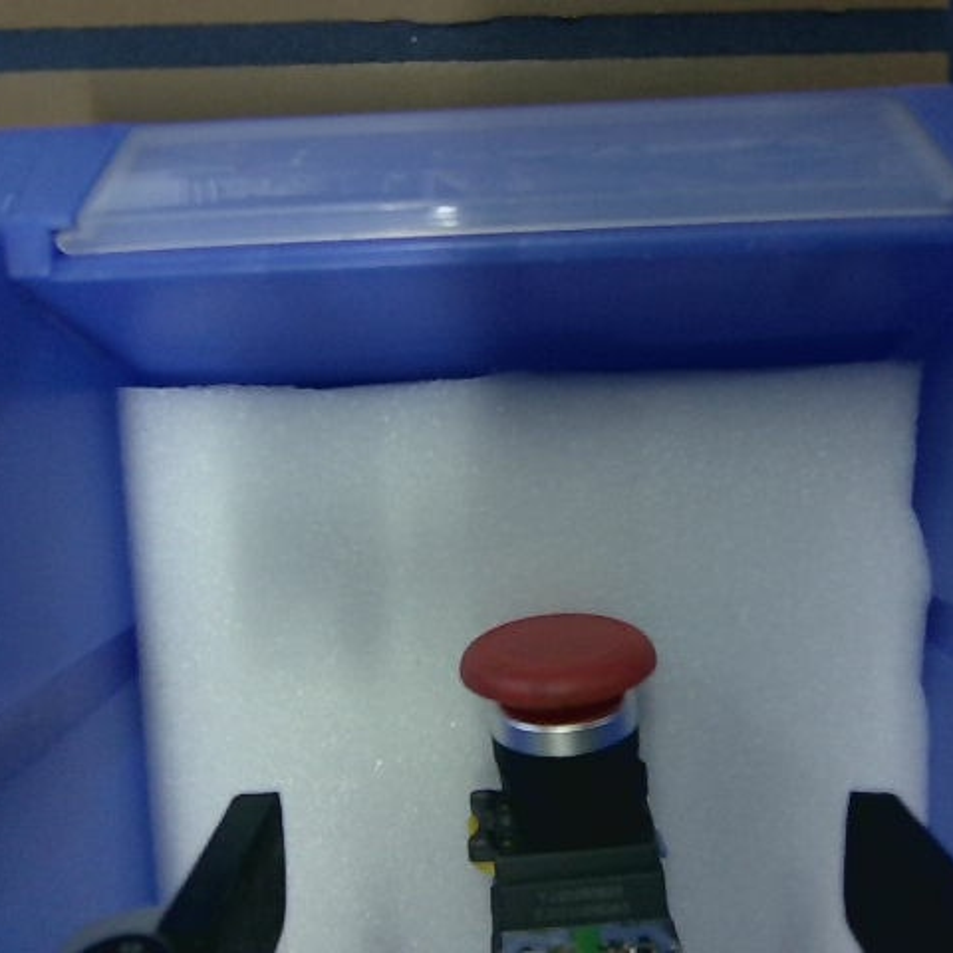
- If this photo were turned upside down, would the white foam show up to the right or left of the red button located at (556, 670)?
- right
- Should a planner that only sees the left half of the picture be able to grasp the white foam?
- yes
